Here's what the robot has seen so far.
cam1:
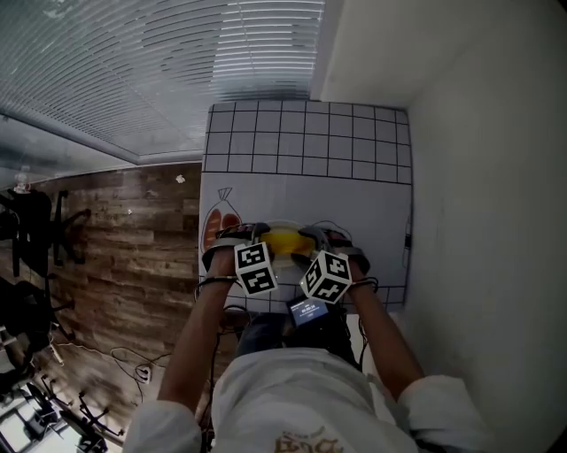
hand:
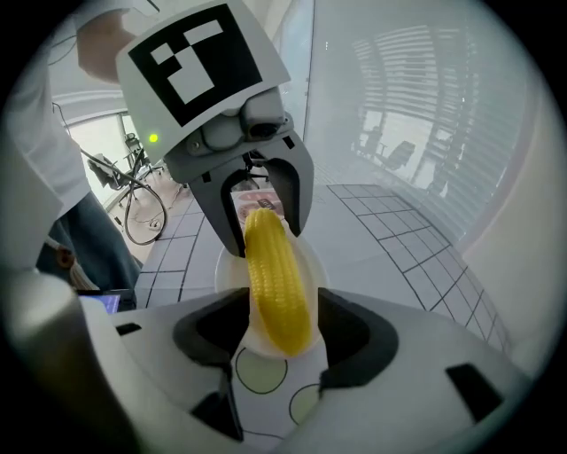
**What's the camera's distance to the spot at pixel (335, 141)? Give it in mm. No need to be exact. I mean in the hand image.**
about 575 mm

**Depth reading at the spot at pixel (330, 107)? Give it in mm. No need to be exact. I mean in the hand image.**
about 538 mm

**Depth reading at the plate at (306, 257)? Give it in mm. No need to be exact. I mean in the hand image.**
about 165 mm

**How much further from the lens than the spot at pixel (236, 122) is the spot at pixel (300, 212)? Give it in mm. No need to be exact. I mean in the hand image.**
about 56 mm

